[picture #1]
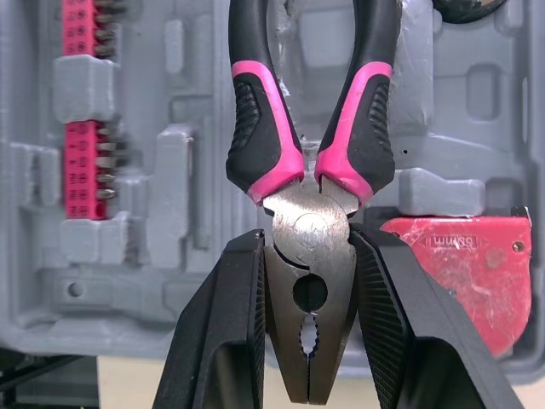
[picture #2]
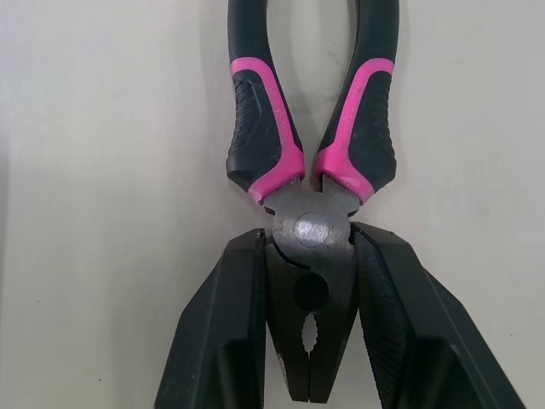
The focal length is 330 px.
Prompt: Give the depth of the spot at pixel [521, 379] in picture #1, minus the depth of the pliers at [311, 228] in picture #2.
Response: 4.6 centimeters

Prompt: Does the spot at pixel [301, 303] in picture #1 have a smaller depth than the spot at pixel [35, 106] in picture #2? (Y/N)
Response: Y

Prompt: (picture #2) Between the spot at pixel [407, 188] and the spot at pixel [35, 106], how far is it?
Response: Around 13.4 centimeters

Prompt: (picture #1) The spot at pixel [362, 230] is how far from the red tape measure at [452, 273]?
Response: Around 7.1 centimeters

